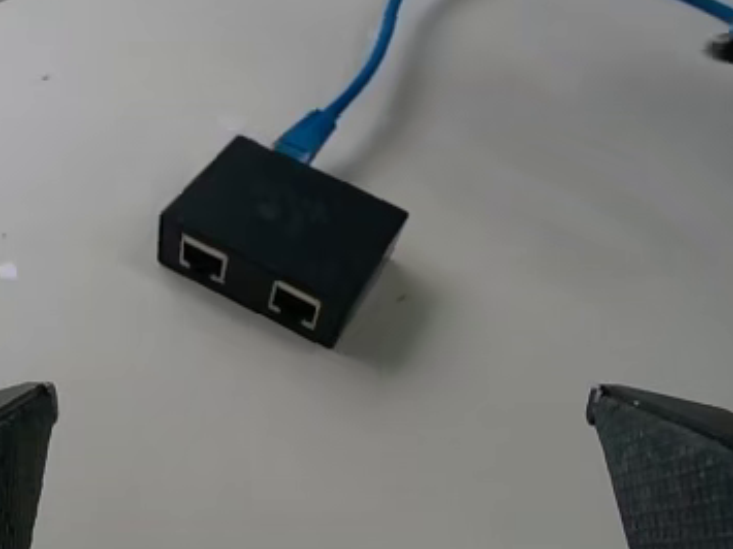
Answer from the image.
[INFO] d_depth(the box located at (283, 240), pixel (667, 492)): 12.7 cm
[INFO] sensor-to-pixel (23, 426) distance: 8.3 cm
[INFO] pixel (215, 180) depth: 22.2 cm
